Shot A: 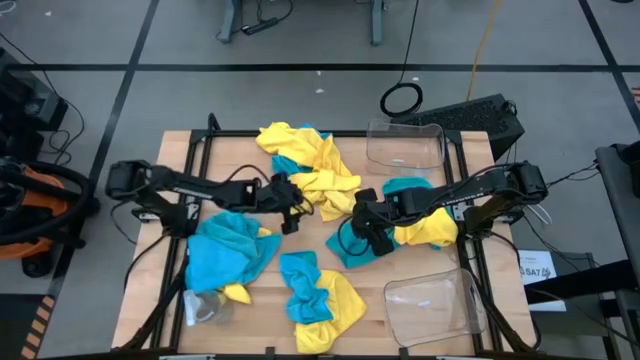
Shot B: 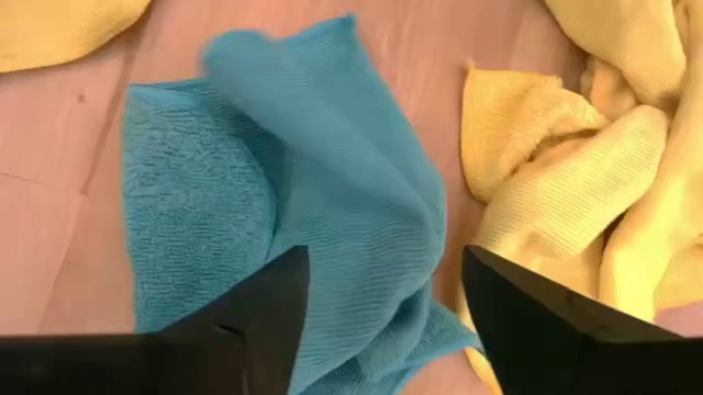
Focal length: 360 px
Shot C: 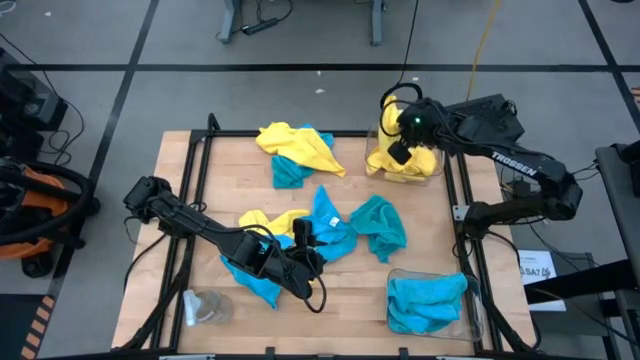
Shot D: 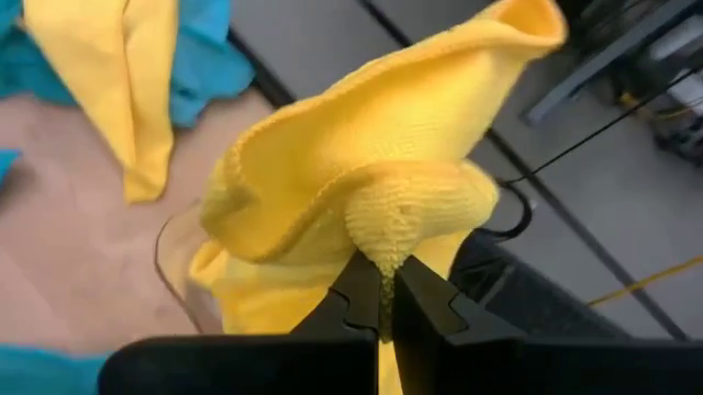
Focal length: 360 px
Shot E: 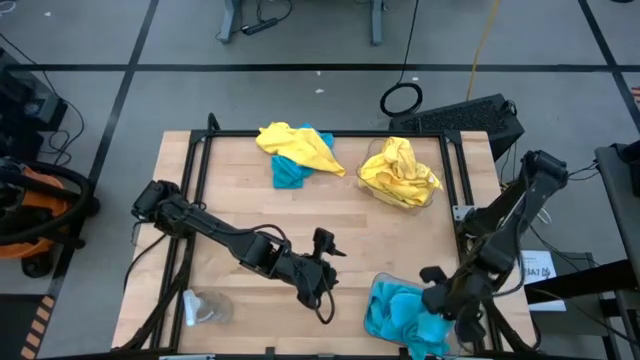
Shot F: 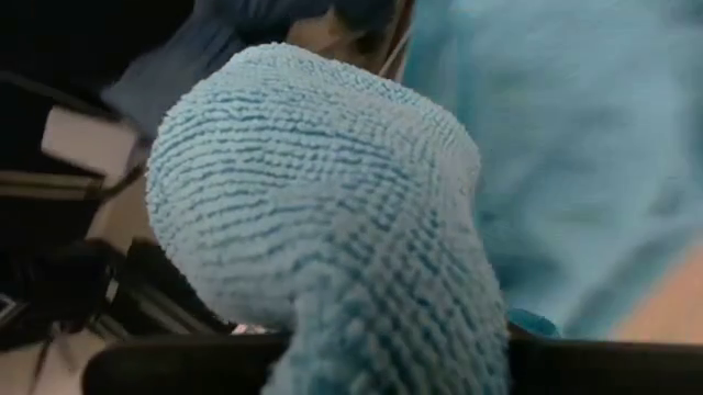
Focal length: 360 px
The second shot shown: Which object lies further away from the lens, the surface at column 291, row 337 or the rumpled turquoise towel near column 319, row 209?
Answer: The rumpled turquoise towel near column 319, row 209.
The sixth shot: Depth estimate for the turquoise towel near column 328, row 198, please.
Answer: 6.7 cm.
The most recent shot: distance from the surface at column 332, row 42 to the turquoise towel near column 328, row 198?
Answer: 118.7 cm.
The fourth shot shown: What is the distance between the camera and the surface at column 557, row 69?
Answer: 205.4 cm.
